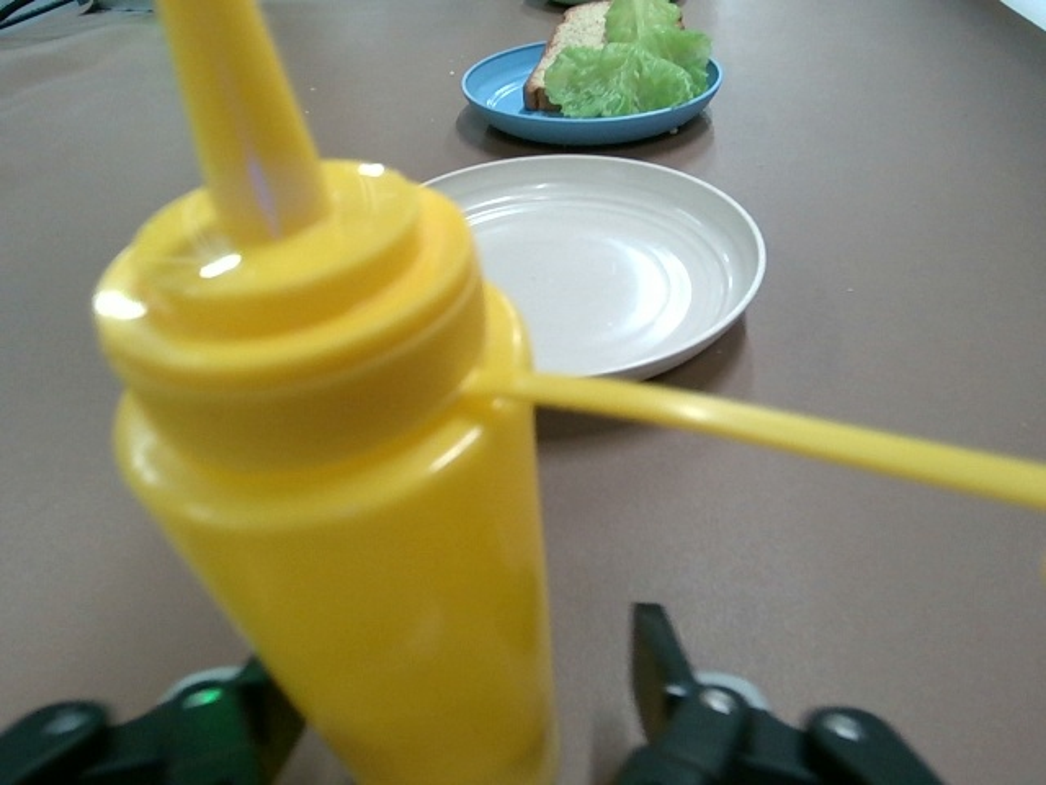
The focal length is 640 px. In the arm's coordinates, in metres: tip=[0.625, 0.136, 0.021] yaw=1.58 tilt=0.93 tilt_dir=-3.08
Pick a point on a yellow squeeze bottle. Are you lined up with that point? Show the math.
Yellow squeeze bottle: pixel (299, 319)
Spot straight below the gripper: (495, 666)
Offset right in the image ≈ -0.001 m
Offset up in the image ≈ -0.033 m, after correcting for the viewing angle (in raw pixels, the point is above the landing spot)
Image right, in the arm's axes = (cos(yaw), sin(yaw)) = (cos(1.58), sin(1.58)) = (-0.009, 1.000)
Image up, in the arm's axes = (-sin(yaw), cos(yaw)) = (-1.000, -0.009)
Move = offset right × image right + offset up × image up = -0.001 × (-0.009, 1.000) + (-0.033) × (-1.000, -0.009) = (0.033, -0.001) m
New position = tip + move = (0.625, 0.136) + (0.033, -0.001) = (0.658, 0.135) m
Length of the move = √(0.033² + (-0.001)²) = 0.033 m
Lined up (within 0.02 m)? 0.033 ≥ 0.02, so no
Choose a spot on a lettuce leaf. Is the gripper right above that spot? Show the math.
Lettuce leaf: pixel (651, 64)
Spot straight below the gripper: (495, 666)
Offset right in the image ≈ 0.106 m
Offset up in the image ≈ 0.407 m
Image right, in the arm's axes = (cos(yaw), sin(yaw)) = (cos(1.58), sin(1.58)) = (-0.009, 1.000)
Image up, in the arm's axes = (-sin(yaw), cos(yaw)) = (-1.000, -0.009)
Move = offset right × image right + offset up × image up = 0.106 × (-0.009, 1.000) + 0.407 × (-1.000, -0.009) = (-0.408, 0.102) m
New position = tip + move = (0.625, 0.136) + (-0.408, 0.102) = (0.217, 0.238) m
Length of the move = √((-0.408)² + 0.102²) = 0.421 m
Lined up (within 0.02 m)? 0.421 ≥ 0.02, so no
